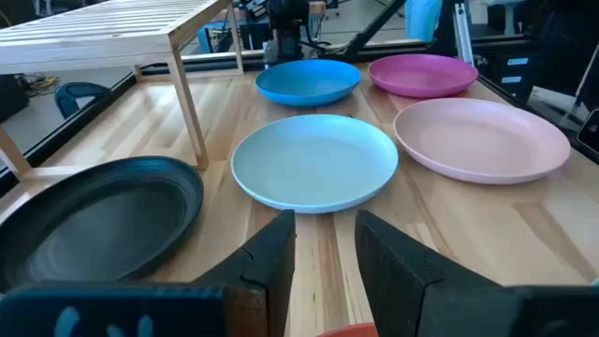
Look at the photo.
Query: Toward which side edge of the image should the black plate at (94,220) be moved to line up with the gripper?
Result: Right.
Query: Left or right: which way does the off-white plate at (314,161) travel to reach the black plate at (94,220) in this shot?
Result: Left.
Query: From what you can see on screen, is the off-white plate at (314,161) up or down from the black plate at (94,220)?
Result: Up.
